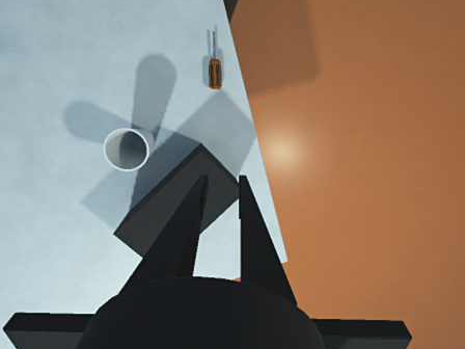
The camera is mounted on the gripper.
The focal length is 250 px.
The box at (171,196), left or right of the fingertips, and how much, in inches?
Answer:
Close to 4.0 inches to the left.
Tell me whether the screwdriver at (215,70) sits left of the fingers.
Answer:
Yes.
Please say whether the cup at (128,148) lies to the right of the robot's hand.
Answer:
No.
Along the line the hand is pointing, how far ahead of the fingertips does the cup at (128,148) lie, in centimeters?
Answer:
Around 27.4 centimeters forward.
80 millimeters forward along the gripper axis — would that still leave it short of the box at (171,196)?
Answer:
Yes.
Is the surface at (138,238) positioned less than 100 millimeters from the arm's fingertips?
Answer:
No.
